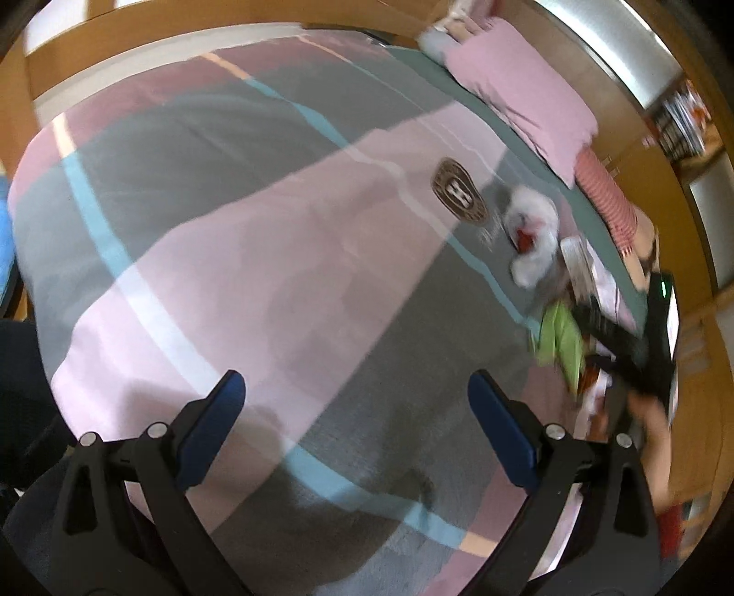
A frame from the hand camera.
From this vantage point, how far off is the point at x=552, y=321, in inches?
~9.4in.

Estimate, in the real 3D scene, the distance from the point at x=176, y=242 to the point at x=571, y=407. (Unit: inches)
~15.0in.

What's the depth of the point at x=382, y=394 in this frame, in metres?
~0.152m.

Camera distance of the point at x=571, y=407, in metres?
~0.221m.

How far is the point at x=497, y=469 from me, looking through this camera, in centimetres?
~16.0cm.

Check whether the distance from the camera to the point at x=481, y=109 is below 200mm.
No.

